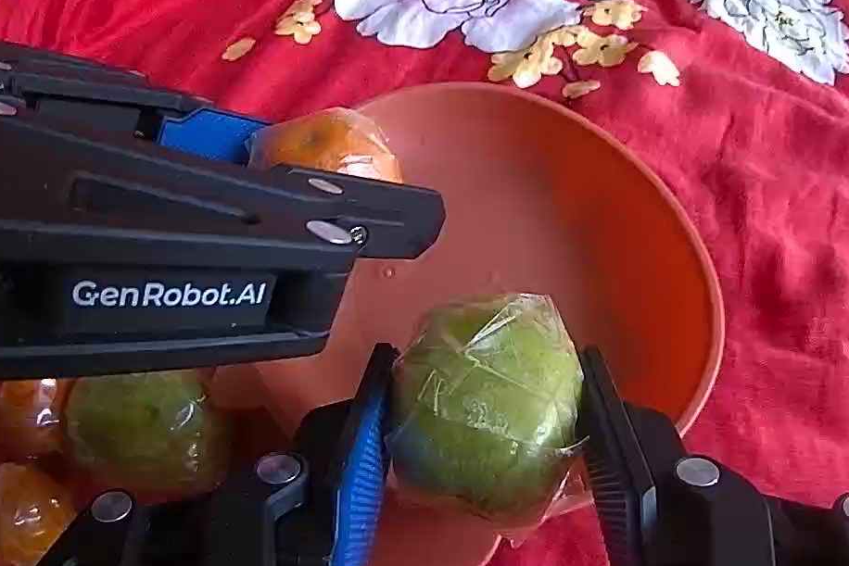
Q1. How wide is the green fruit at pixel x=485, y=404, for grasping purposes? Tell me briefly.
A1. Maybe 3.3 cm.

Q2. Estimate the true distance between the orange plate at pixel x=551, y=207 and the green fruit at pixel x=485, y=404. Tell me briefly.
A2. Looks like 11.3 cm.

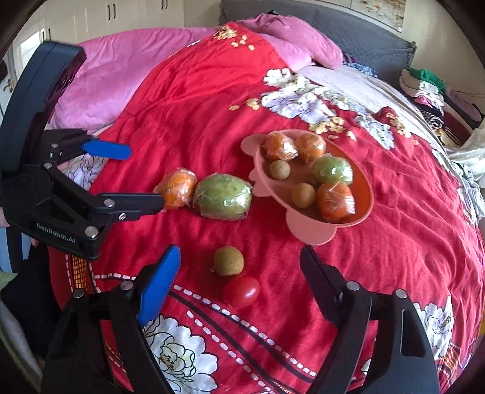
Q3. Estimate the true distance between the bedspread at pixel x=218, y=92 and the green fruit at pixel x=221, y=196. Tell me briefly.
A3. Looks like 29.7 cm.

